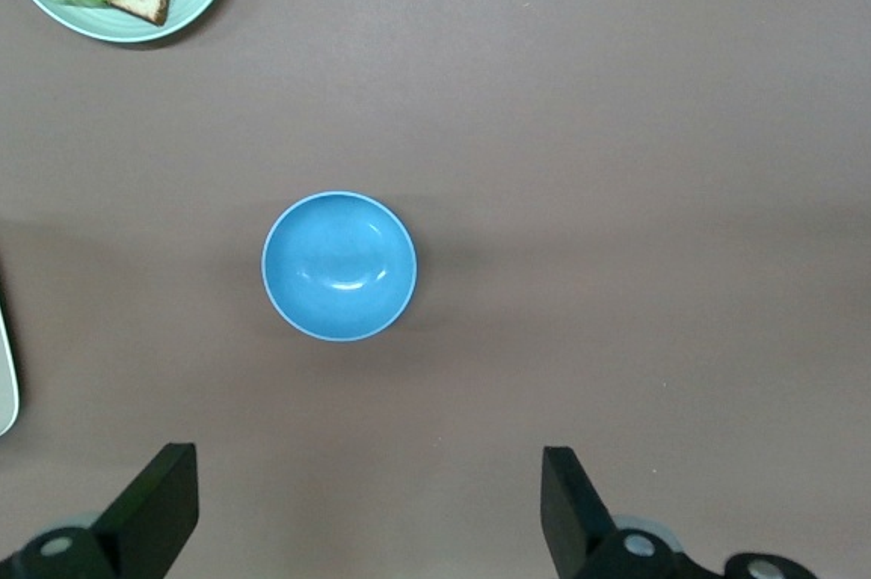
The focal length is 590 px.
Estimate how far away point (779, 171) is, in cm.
54.8
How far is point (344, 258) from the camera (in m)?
0.55
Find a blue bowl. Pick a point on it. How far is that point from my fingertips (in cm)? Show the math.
Where the fingertips would meet: pixel (372, 459), depth: about 16.4 cm
Blue bowl: pixel (338, 263), depth: about 55.0 cm
Ahead = object depth - fingertip depth = 55.0 - 16.4 = 38.6 cm
Right of the fingertips: about -5.6 cm
Down from the fingertips: about -3.9 cm
Total distance = sqrt(ahead^2 + right^2 + down^2) = sqrt(38.6^2 + (-5.6)^2 + (-3.9)^2) = 39.2 cm
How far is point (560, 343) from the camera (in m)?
0.58
